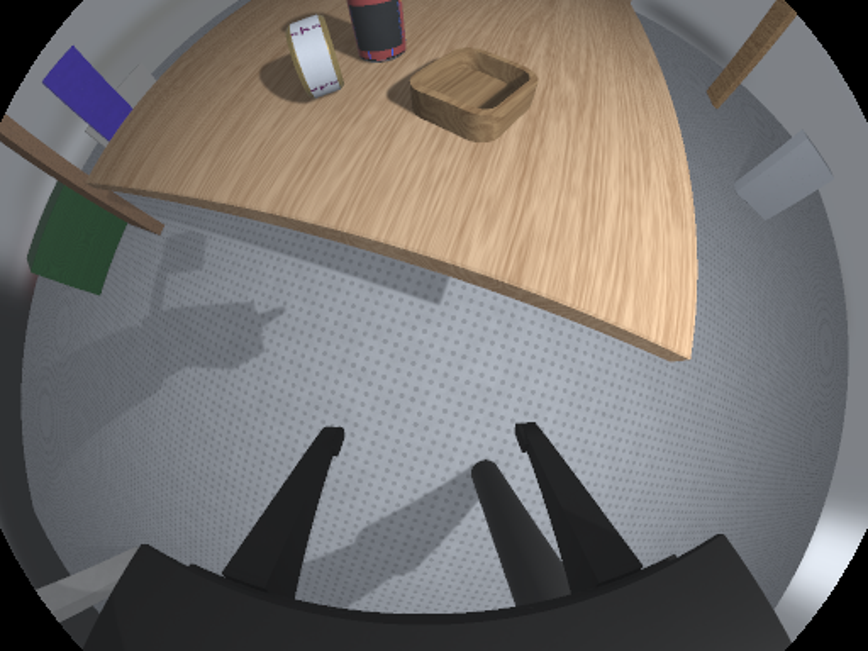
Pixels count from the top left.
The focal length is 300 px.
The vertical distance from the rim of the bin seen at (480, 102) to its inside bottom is 2.3 cm.
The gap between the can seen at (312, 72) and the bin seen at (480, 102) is 6.3 cm.
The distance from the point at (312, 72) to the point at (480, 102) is 14.5 cm.
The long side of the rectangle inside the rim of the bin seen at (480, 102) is 8.2 cm.
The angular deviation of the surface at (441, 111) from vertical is 1°.
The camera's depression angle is 81°.
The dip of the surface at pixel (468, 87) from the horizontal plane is 0°.
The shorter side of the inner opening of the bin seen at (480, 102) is 7.0 cm.
